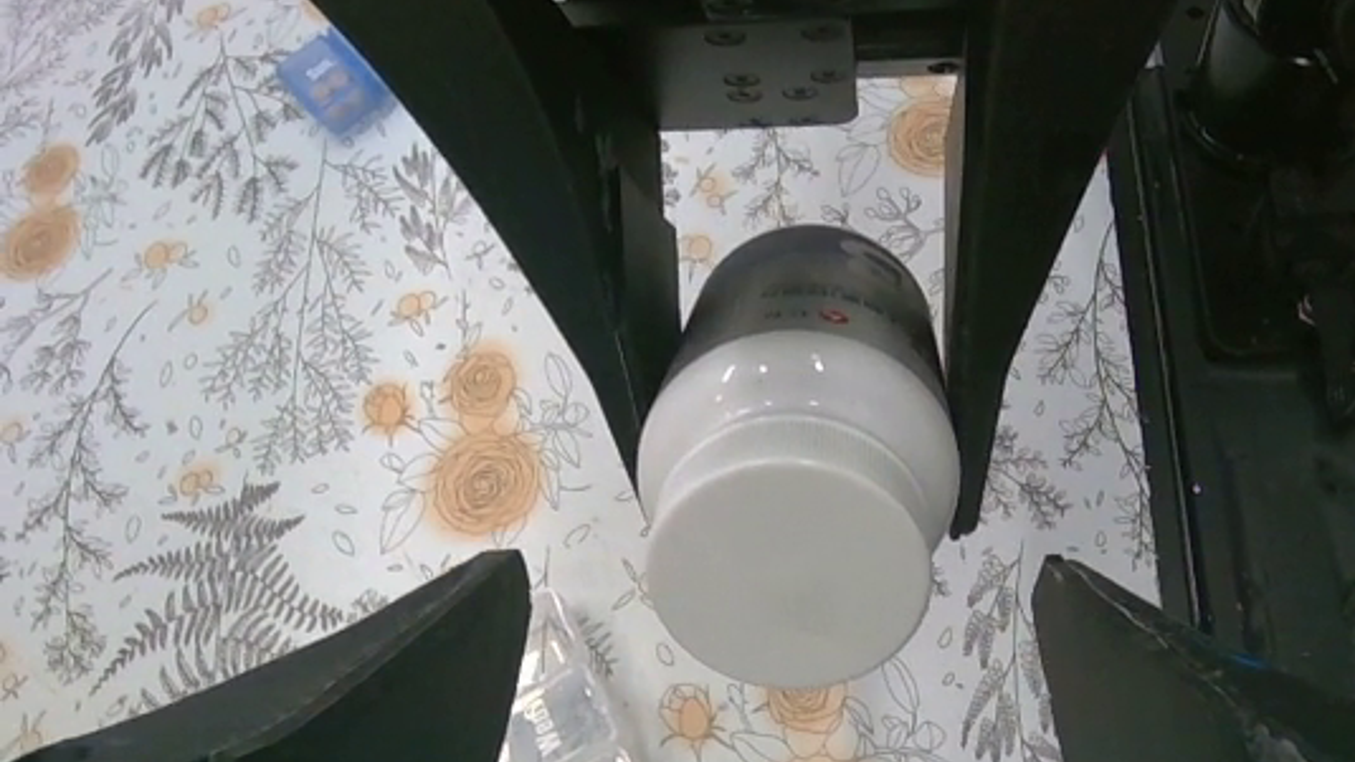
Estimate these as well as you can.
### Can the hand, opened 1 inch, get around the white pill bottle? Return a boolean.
false

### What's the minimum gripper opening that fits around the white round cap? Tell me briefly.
My estimate is 1.5 inches.

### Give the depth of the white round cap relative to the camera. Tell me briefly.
Roughly 5.3 inches.

